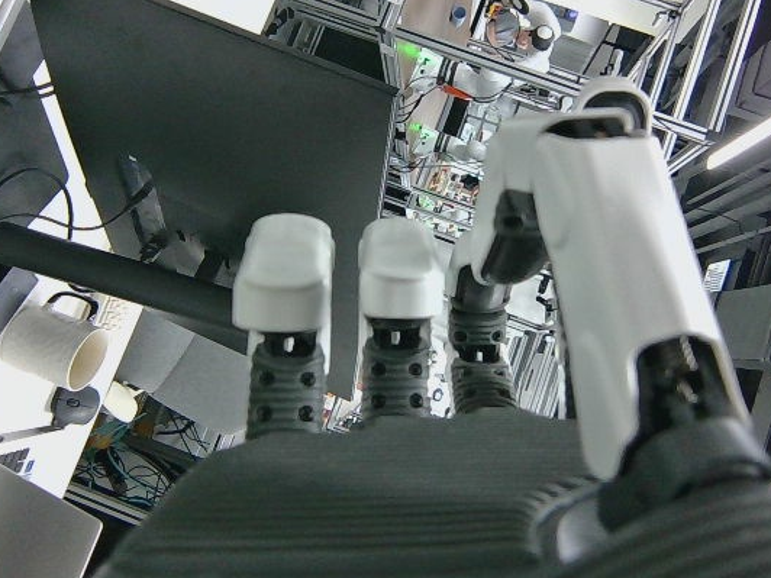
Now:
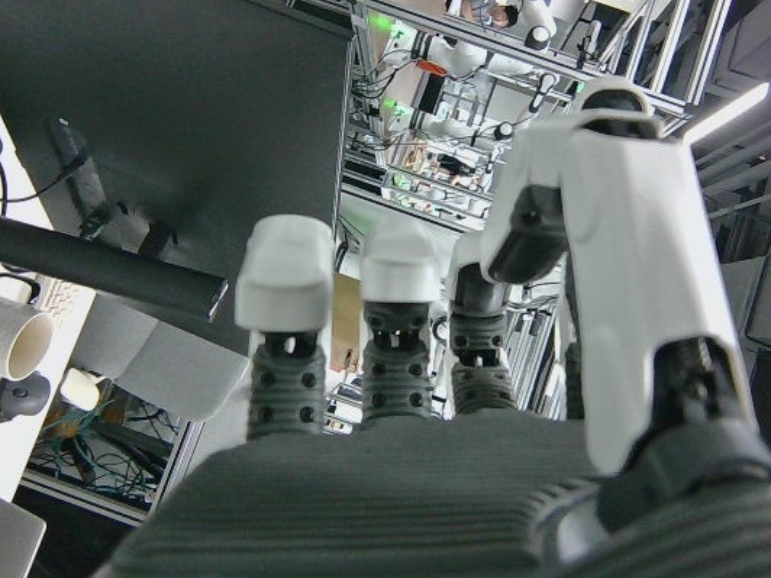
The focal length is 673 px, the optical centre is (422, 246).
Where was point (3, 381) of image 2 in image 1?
[59, 392]
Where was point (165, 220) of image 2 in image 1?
[219, 247]
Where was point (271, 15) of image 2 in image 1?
[325, 71]
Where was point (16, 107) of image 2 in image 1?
[90, 144]
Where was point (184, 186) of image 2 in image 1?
[238, 215]
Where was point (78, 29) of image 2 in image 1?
[153, 79]
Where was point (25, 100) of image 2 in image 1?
[99, 138]
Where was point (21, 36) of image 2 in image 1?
[100, 84]
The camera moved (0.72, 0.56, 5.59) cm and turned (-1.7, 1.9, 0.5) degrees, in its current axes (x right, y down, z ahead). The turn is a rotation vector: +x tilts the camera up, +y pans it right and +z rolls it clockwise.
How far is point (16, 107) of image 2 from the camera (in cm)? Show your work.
Same point in image 1: (90, 144)
Lens distortion: small
Corrected for the turn = (90, 144) rotated by (1.7, -1.9, -0.5) degrees = (59, 125)
Disparity in x = 59 - 16 = 43 px
Pixels from centre = 59 - 422 = -363 px
Depth = (focal length * move right - pixels from centre * move ahead) / disparity = (673 * 0.72 - (-363) * 5.59) / 43 = (484.56 - (-2029.17)) / 43 = 2513.73 / 43 = 58.5 cm
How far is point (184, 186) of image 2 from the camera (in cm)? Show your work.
Same point in image 1: (238, 215)
Lens distortion: small
Corrected for the turn = (238, 215) rotated by (1.7, -1.9, -0.5) degrees = (213, 196)
Disparity in x = 213 - 184 = 29 px
Pixels from centre = 213 - 422 = -209 px
Depth = (focal length * move right - pixels from centre * move ahead) / disparity = (673 * 0.72 - (-209) * 5.59) / 29 = (484.56 - (-1168.31)) / 29 = 1652.87 / 29 = 57.0 cm
